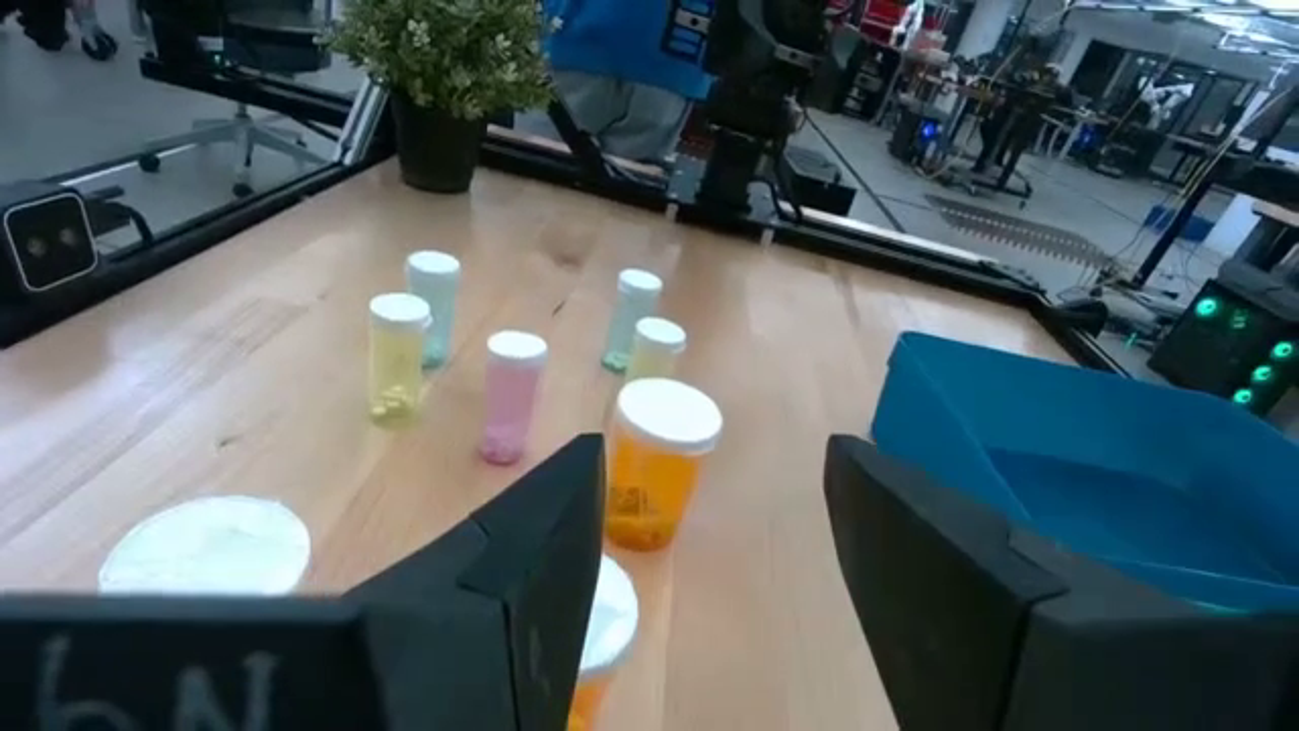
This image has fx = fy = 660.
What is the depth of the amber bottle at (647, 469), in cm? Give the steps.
True size ≈ 7.8 cm
Edge pixels: (617, 545), (682, 383)
Apparent size = √((682 − 617)² + (545 − 383)²) = 175 px
Depth = focal length × true size / apparent size = 660 × 7.8 / 175 = 29.4 cm
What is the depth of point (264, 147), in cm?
253.7
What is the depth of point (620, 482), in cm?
28.4
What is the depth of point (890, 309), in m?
0.640
